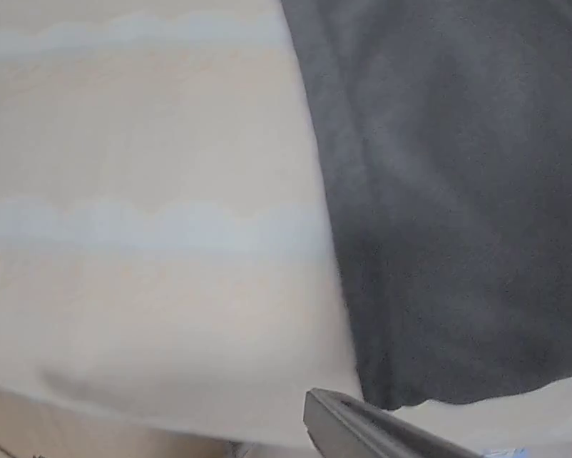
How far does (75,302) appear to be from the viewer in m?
0.101

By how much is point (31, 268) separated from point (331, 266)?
3.77 inches

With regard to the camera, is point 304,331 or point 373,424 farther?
point 304,331

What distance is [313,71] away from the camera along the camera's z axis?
12.7cm

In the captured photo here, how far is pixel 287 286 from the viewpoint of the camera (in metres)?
0.114

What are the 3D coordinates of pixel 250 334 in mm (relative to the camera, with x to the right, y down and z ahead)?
(-9, 31, 110)

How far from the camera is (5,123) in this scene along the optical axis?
0.104m

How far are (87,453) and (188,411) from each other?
49.1 centimetres

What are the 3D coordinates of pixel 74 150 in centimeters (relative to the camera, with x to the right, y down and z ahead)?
(-6.9, -2.7, 10.8)

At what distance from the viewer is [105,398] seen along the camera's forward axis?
0.101 meters

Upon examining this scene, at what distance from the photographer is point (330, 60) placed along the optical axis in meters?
0.130

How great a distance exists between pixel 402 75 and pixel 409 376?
99mm

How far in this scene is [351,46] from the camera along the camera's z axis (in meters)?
0.133

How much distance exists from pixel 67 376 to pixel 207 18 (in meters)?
0.137

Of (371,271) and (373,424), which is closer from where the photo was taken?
(373,424)

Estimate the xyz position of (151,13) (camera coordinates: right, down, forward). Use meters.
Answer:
(-0.045, -0.083, 0.123)

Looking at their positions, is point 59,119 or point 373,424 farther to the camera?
point 59,119

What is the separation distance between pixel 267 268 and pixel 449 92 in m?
0.092

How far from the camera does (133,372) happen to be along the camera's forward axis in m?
0.102

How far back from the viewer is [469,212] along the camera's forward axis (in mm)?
123

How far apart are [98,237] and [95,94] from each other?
52 mm
